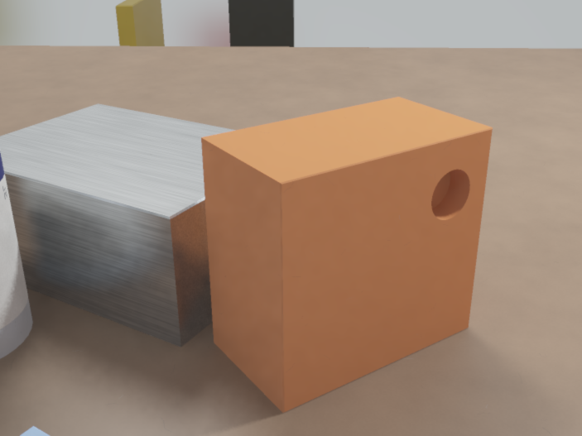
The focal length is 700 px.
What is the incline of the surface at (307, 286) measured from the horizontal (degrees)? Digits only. 90
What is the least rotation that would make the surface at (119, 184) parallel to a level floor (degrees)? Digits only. 0
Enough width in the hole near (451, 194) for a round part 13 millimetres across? yes
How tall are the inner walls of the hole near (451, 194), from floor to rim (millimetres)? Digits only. 12
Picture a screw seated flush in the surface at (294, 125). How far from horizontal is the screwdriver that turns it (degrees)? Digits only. 90
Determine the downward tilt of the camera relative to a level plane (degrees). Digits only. 25
